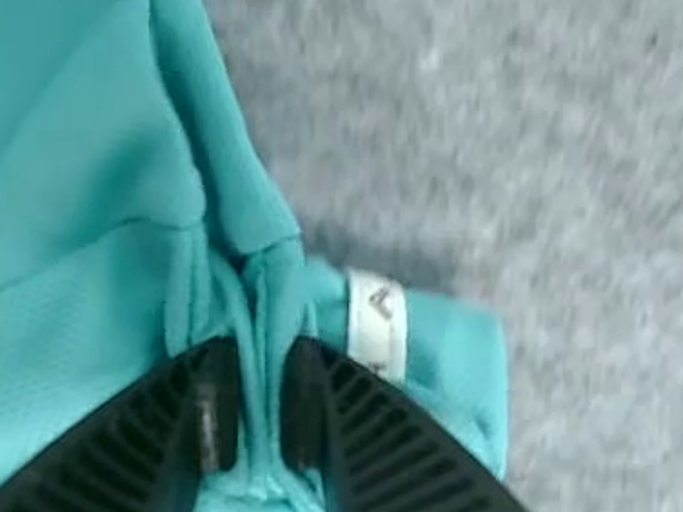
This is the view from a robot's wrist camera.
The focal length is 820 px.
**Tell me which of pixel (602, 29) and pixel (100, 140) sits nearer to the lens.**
Pixel (100, 140), by the look of it.

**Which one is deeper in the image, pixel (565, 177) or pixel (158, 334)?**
Probably pixel (565, 177).

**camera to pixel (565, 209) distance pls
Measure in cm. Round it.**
Pixel (565, 209) sits about 16 cm away.

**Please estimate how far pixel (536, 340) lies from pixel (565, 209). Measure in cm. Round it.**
Approximately 3 cm.

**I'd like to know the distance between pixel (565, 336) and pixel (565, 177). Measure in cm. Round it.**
The distance is about 3 cm.

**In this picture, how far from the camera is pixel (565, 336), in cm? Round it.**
About 17 cm from the camera.

